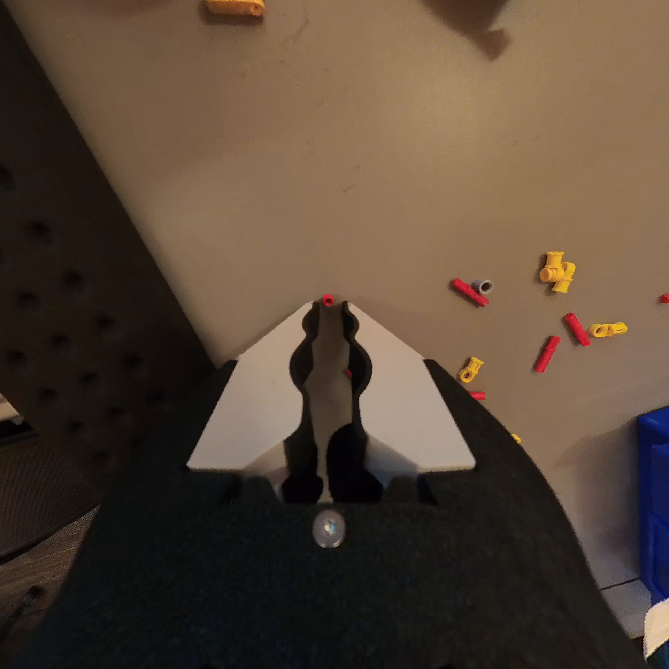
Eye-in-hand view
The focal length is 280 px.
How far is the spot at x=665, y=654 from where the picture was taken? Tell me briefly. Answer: The camera is 25.9 centimetres from the spot at x=665, y=654.
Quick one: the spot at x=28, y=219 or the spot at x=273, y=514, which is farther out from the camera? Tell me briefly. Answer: The spot at x=28, y=219 is further away.
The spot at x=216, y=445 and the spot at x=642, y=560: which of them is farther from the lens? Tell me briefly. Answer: The spot at x=642, y=560.
